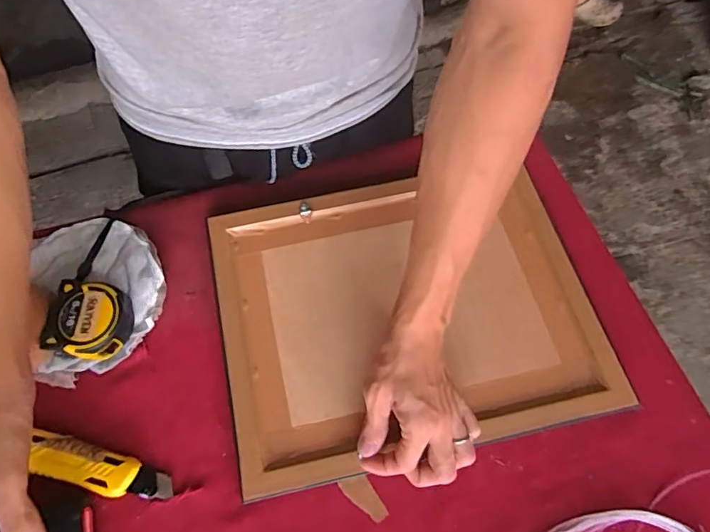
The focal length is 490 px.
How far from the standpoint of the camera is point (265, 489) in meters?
0.41

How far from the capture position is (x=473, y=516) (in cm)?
42.7

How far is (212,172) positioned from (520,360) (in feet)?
1.17

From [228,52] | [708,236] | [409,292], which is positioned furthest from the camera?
[708,236]

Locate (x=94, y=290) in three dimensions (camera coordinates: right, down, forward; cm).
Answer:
(-23.9, 2.2, 44.2)

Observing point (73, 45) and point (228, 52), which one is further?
point (73, 45)

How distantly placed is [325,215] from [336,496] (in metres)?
0.27

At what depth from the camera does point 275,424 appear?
43.8 cm

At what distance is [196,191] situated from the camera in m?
0.52

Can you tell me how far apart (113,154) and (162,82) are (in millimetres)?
1319

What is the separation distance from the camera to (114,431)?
1.442 feet

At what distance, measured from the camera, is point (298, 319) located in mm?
479

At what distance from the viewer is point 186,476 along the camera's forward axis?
0.43 m

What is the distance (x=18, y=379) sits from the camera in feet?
1.06

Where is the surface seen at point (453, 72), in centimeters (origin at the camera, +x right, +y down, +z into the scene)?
(6.6, -13.0, 32.9)

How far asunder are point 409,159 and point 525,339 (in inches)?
8.41

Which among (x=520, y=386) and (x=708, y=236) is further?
(x=708, y=236)

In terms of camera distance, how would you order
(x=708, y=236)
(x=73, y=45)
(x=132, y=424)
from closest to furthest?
1. (x=132, y=424)
2. (x=73, y=45)
3. (x=708, y=236)

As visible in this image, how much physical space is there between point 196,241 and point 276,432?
210 millimetres

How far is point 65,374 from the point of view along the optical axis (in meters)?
0.45

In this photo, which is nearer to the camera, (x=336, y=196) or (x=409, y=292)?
(x=409, y=292)

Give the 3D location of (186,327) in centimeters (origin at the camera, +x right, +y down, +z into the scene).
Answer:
(-16.5, 5.9, 47.9)

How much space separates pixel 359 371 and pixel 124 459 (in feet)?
0.71
